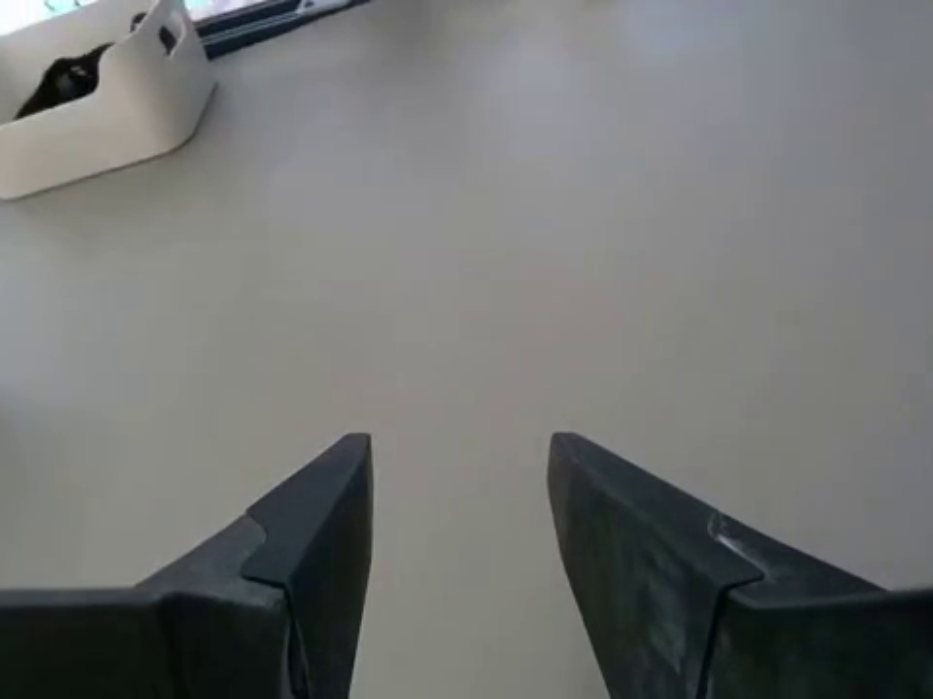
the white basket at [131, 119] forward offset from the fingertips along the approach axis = 14.7 inches
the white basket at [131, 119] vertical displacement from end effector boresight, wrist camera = up by 2.4 inches
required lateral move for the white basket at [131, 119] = left
